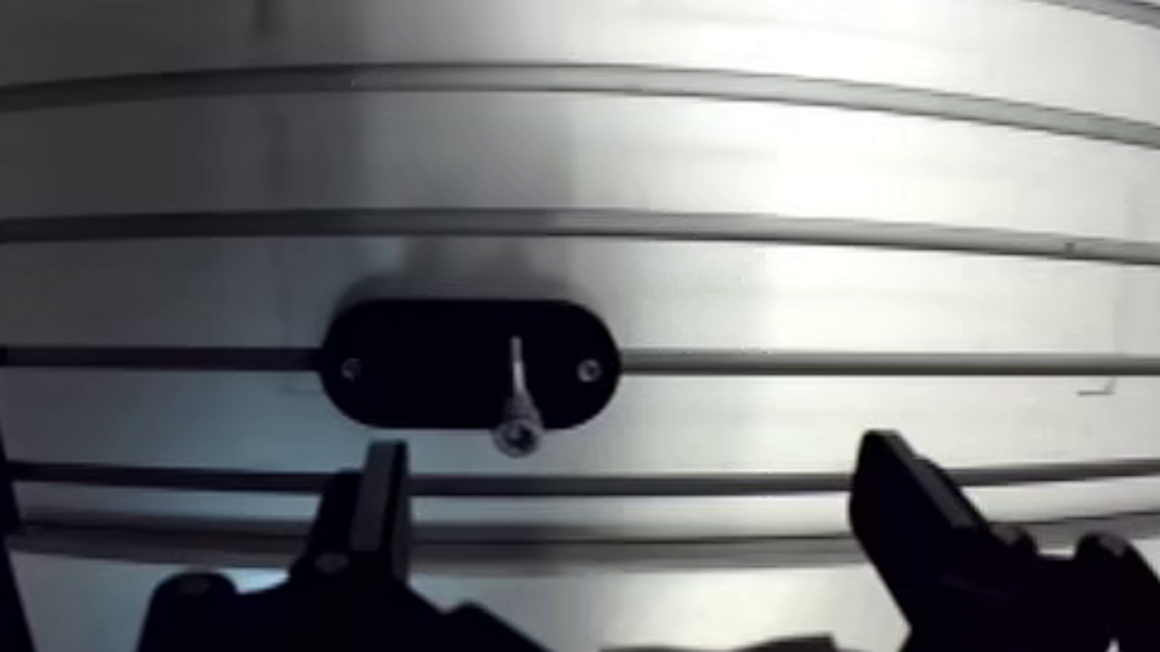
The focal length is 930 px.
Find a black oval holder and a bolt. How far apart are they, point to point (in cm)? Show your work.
Black oval holder: pixel (395, 362), depth ≈ 31.6 cm
Bolt: pixel (518, 395), depth ≈ 28.9 cm
Offset across the image ≈ 4.2 cm
Depth offset = 31.6 − 28.9 = 2.7 cm
Straight-line distance = √(offset across the image² + depth offset²) = √(4.2² + 2.7²) = 5.0 cm
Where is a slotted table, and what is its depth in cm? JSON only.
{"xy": [785, 186], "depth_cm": 30.6}
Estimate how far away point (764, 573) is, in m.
0.349
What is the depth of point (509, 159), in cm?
30.5
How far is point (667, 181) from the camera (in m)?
0.307
